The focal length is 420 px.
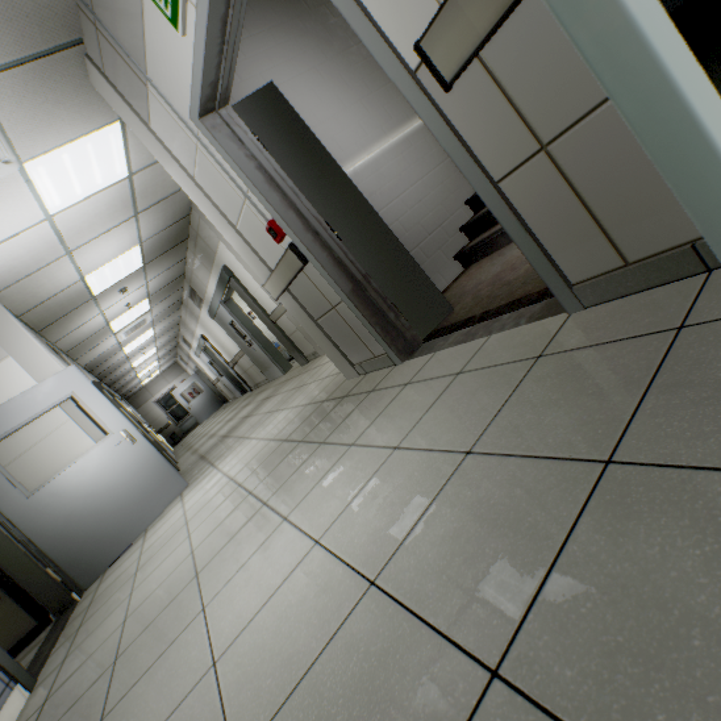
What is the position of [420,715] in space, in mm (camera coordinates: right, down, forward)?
(110, 652, 805)

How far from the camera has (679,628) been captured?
0.63m

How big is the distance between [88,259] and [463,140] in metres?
6.14

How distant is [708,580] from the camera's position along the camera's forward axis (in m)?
0.65

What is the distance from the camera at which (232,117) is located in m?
2.71

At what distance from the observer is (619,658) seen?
0.65 metres

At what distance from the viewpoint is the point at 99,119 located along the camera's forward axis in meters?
3.78

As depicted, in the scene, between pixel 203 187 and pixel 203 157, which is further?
pixel 203 187

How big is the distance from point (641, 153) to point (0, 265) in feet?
19.3

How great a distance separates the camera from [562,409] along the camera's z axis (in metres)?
1.25

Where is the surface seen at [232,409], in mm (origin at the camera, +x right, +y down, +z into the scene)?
(-3877, 1464, 12763)

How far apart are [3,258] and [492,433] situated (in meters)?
5.52

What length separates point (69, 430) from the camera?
5.13 meters

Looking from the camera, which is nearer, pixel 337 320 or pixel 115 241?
pixel 337 320

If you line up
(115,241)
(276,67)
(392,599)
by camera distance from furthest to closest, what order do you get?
(115,241), (276,67), (392,599)

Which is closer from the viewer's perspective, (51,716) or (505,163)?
(505,163)

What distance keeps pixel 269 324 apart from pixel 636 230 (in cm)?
714

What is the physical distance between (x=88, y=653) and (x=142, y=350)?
12647 mm

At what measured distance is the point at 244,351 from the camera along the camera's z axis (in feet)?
35.2

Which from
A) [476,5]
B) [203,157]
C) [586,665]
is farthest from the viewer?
[203,157]

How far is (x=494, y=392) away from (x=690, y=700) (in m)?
1.13

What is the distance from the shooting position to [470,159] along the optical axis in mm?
1558

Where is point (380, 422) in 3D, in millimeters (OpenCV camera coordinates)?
(109, 332, 2282)
